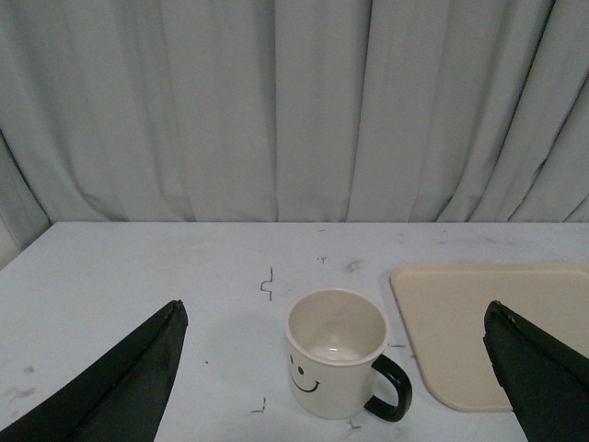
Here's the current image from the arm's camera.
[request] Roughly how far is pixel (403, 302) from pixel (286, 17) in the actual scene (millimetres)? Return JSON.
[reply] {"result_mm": 375}
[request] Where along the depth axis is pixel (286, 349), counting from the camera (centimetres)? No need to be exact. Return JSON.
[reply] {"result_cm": 40}
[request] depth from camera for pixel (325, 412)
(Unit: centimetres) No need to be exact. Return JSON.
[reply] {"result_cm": 33}
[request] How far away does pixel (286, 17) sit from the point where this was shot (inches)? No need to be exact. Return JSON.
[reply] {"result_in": 17}
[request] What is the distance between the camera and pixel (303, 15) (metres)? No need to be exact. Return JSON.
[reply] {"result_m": 0.43}
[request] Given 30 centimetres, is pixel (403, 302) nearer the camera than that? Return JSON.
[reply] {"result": false}
